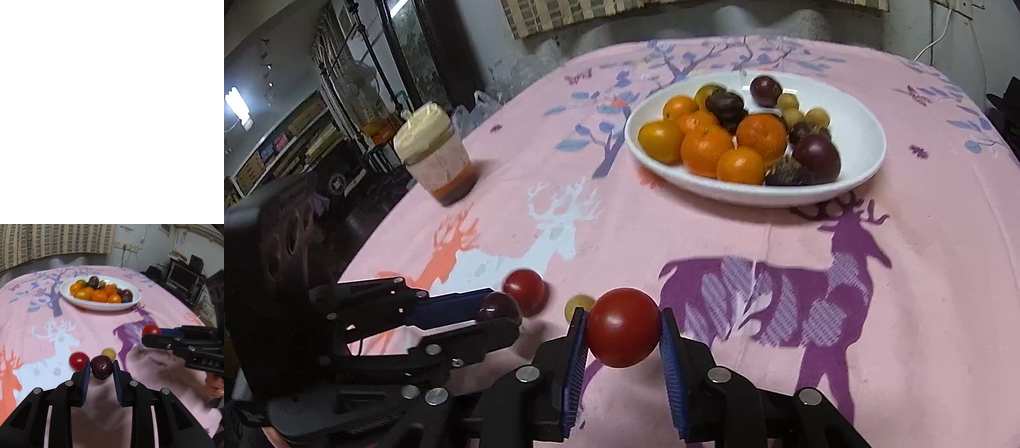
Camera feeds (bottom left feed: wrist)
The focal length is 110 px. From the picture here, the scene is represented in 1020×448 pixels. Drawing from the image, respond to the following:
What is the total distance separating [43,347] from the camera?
161 mm

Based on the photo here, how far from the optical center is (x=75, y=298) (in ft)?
0.748

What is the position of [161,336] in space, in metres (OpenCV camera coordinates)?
(0.061, 0.000, 0.120)

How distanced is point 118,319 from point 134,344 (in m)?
0.075

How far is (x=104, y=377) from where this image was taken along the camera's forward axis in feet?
0.371

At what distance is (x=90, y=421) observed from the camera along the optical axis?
0.102 m

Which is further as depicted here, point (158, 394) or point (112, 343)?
point (112, 343)

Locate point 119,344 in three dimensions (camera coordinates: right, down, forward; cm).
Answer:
(1.4, 1.7, 20.0)

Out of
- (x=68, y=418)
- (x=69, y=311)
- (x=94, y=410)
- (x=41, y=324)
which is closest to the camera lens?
(x=68, y=418)

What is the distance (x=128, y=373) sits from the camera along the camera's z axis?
9.5 cm

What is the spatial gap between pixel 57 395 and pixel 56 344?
5.16 inches

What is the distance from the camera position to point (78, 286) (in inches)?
10.69

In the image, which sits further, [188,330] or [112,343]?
[112,343]

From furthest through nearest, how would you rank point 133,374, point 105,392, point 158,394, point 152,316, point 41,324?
1. point 152,316
2. point 41,324
3. point 133,374
4. point 105,392
5. point 158,394

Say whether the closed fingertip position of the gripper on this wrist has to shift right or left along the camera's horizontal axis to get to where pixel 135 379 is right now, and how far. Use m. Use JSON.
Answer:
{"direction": "right", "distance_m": 0.053}

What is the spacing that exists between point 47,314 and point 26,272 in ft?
3.065

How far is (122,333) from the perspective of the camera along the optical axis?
22.2cm

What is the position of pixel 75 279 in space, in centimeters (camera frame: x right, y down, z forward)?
(-13.0, -21.4, 33.7)

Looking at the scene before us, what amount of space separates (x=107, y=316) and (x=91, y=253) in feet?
3.318

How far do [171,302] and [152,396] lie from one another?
0.454 meters

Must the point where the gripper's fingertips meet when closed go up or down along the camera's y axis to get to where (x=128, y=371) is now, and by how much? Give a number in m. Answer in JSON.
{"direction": "down", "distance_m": 0.022}

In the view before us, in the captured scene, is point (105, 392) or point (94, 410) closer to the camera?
point (94, 410)

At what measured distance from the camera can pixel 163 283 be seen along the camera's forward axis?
3.312ft

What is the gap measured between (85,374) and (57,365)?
84 millimetres

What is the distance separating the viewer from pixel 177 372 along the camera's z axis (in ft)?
0.583

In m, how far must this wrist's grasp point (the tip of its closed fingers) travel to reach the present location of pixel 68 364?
0.060

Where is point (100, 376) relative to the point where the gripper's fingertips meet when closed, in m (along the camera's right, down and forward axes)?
(0.002, 0.008, -0.019)
